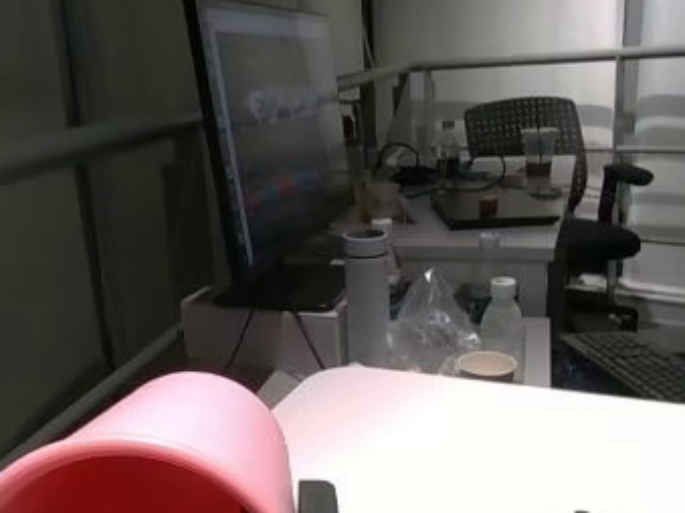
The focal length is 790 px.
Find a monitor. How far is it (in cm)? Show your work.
Position in the image: (263, 59)
Endpoints: (254, 4), (294, 247)
Size in the image = √((294 - 254)² + (247 - 4)²) = 246 px
Actual size ≈ 36.1 cm
Distance from the camera = focal length · actual size / size in the image = 790 · 36.1 / 246 = 115.9 cm
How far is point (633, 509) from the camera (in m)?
0.53
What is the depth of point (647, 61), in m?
2.67
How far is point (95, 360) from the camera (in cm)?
138.5
